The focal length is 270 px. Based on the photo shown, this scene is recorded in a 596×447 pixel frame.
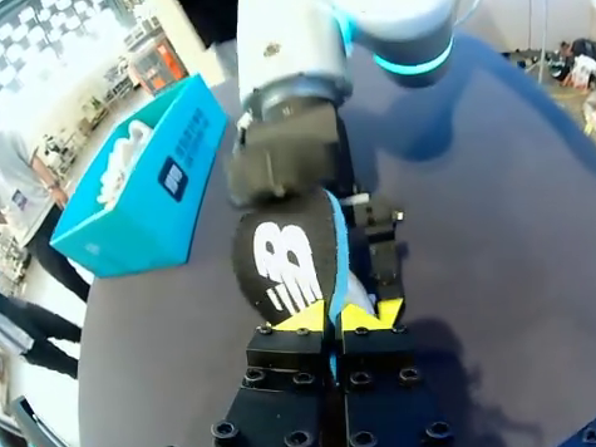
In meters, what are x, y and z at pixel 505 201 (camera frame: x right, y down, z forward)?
(0.227, -0.020, 0.227)

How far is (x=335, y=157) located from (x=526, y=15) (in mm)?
2495

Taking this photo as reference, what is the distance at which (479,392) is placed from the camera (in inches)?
5.94

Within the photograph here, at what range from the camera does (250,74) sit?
0.177 meters

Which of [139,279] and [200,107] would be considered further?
[200,107]

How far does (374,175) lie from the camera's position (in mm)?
320

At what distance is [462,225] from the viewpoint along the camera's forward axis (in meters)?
0.239

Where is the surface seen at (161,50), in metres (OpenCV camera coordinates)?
(-2.089, -2.378, 2.863)

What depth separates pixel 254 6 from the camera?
0.171 m

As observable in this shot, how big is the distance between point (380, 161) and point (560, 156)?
0.859 ft

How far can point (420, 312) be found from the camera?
21.4cm

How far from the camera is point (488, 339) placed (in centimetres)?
17.2

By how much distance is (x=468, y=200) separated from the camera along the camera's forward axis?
0.817ft

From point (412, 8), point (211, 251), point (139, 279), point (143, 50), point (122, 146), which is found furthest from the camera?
point (143, 50)

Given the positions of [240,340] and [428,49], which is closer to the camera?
[428,49]

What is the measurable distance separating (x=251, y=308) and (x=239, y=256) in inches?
5.84

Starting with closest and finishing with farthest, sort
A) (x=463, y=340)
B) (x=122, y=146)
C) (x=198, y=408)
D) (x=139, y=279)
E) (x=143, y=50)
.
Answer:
(x=463, y=340) → (x=198, y=408) → (x=139, y=279) → (x=122, y=146) → (x=143, y=50)

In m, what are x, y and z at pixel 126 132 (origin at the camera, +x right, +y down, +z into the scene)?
(-0.467, -0.223, 0.569)

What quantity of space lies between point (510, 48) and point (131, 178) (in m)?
2.596

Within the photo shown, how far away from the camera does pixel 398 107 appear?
1.230ft

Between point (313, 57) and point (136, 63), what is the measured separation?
171.81 inches

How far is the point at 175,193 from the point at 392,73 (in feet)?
1.103

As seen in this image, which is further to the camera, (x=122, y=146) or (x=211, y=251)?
(x=122, y=146)
